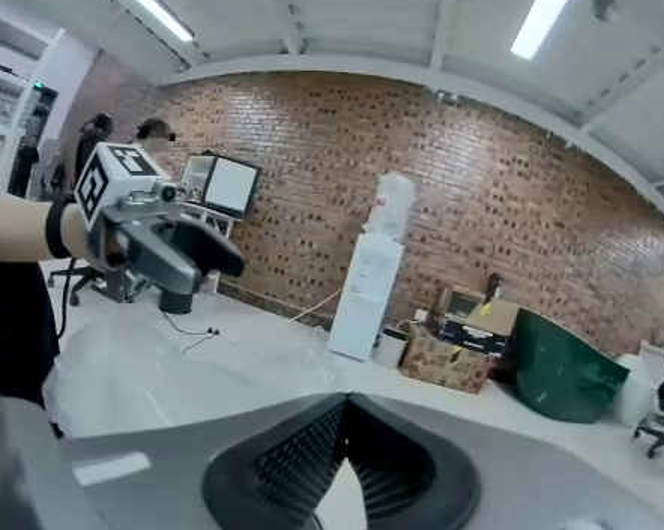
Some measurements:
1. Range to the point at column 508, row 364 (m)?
1.6
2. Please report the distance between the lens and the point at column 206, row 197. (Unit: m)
1.8
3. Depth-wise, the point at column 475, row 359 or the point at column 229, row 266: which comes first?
point at column 229, row 266
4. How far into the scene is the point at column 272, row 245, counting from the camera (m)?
2.1
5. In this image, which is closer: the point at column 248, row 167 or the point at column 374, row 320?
point at column 374, row 320
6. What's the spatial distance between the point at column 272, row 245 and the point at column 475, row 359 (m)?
1.9
